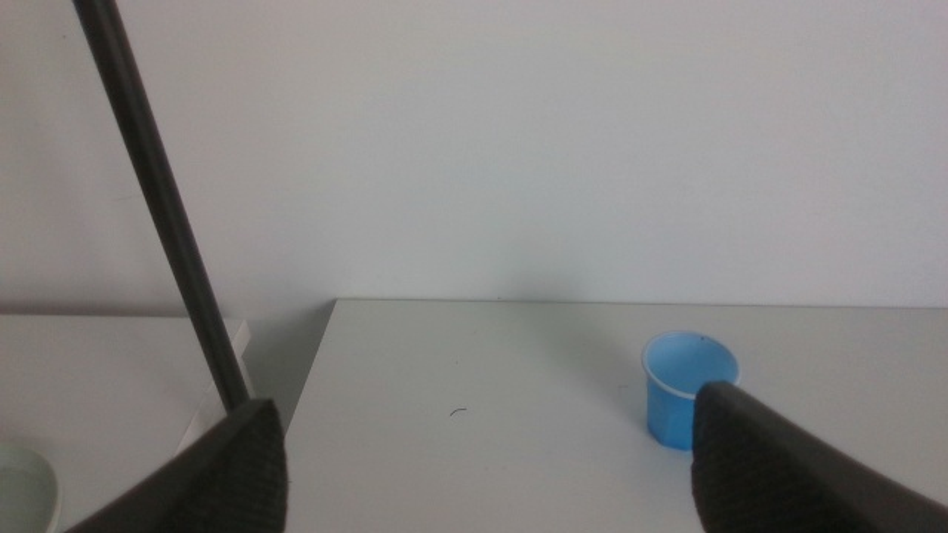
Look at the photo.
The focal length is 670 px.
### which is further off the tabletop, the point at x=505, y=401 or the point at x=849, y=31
The point at x=849, y=31

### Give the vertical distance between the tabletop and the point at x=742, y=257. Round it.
6 cm

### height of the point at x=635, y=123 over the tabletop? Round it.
20 cm

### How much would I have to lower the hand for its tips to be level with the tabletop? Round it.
34 cm

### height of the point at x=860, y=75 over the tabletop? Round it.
23 cm

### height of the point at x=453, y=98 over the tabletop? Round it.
22 cm

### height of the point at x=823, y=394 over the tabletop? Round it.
0 cm

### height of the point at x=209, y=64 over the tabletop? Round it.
25 cm

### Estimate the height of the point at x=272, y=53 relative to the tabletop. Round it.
26 cm

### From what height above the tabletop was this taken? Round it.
44 cm

